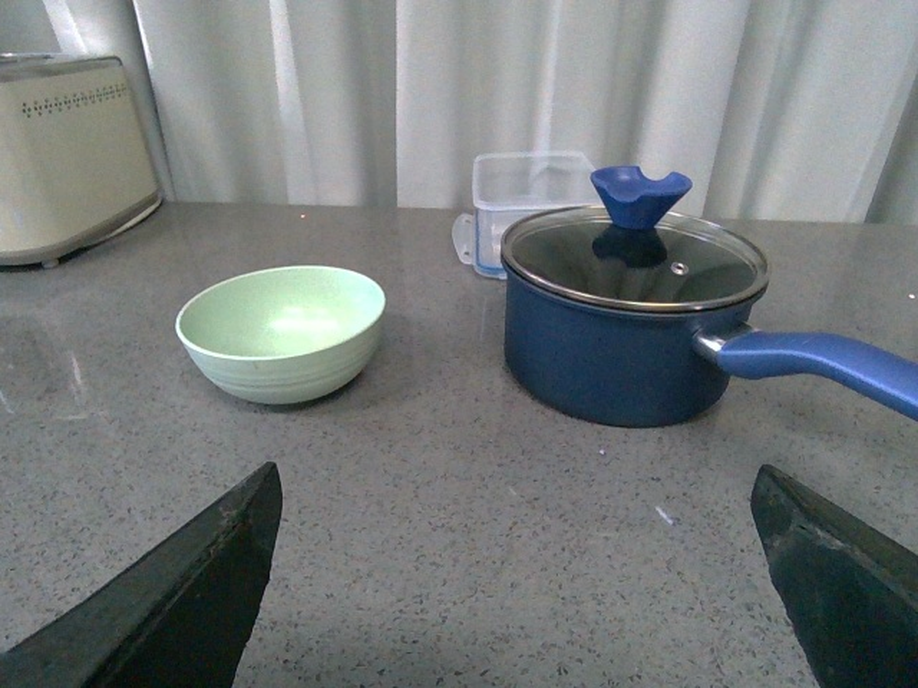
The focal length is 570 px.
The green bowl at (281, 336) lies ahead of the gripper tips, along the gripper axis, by 12 inches.
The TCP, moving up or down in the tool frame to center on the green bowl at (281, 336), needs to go 5 inches down.
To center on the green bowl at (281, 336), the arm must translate left.
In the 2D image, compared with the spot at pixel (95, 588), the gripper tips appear higher.
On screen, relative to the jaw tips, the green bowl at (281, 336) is higher.
